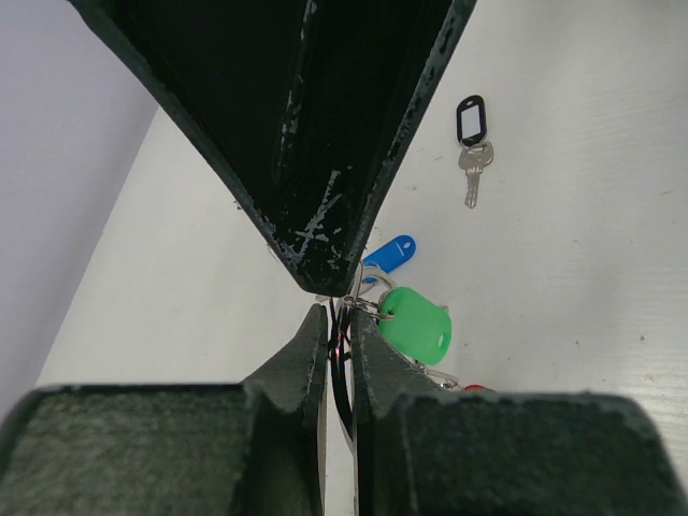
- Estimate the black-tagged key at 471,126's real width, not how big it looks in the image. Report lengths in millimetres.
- around 22 mm
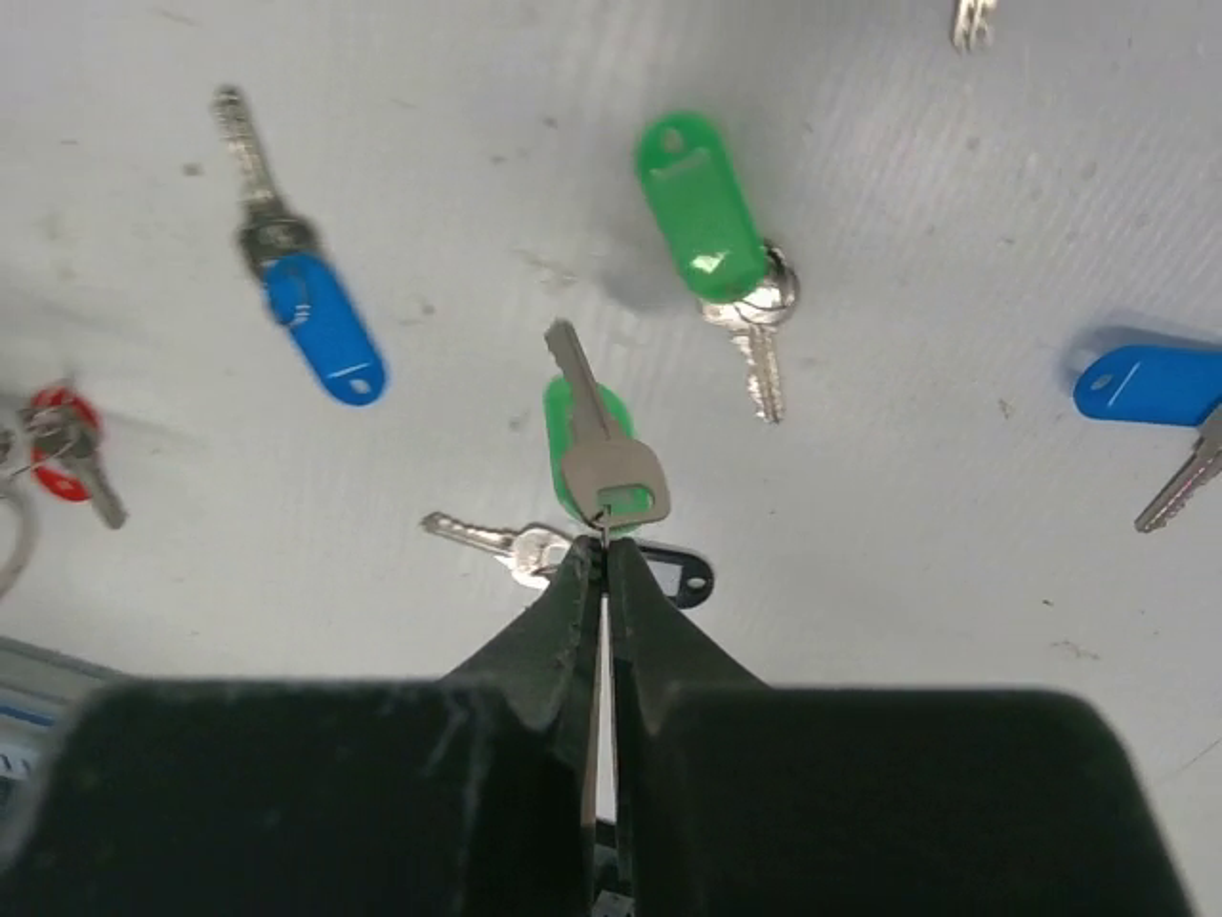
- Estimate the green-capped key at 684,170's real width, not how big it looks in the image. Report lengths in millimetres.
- around 21 mm
